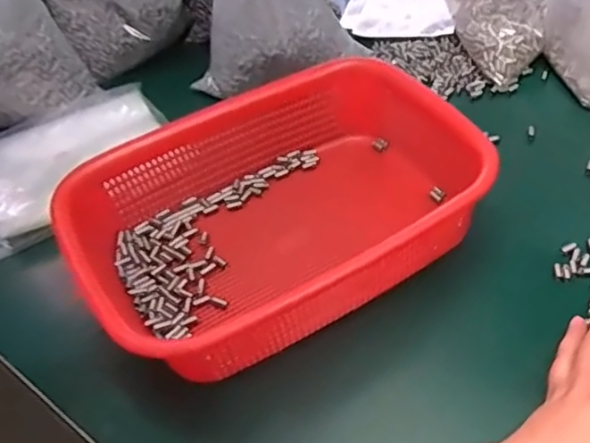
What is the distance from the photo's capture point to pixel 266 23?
0.571 meters

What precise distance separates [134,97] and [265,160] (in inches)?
6.66

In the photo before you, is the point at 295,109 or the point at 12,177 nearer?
the point at 295,109

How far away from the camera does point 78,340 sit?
71.9 cm

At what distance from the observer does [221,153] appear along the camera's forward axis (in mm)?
579

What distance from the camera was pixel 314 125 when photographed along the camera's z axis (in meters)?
0.593

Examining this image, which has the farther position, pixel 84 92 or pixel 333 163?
pixel 84 92

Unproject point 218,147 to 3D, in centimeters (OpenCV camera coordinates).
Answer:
(-6.2, -6.2, 57.6)

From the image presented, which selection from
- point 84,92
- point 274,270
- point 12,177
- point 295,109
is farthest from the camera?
point 84,92

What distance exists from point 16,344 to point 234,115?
334mm

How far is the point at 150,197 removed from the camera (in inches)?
22.25

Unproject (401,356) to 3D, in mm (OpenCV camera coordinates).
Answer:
(81, 102, 466)

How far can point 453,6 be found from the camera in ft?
2.054

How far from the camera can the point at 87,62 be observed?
702 millimetres

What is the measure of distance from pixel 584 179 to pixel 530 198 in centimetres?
5.4

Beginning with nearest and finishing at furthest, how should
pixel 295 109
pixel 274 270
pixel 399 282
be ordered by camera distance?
pixel 399 282 → pixel 274 270 → pixel 295 109

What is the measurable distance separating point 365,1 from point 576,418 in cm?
56.7

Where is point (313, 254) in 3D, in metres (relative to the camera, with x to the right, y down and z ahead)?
(0.017, 0.027, 0.520)

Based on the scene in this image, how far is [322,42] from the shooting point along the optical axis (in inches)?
24.57

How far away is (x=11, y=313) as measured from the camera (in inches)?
25.77

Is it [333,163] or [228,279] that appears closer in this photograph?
[228,279]

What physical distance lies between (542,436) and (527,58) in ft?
1.330

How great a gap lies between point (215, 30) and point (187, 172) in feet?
0.517
